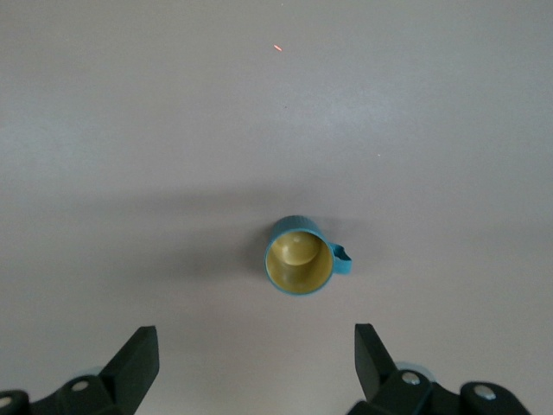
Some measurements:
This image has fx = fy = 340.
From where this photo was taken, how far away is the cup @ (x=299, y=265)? ~473 mm
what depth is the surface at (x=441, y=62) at ~429 mm
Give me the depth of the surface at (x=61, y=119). ~454 mm
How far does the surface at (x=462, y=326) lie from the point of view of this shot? ~492 mm
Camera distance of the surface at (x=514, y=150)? ~445 mm
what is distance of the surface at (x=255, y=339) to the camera ~504 mm
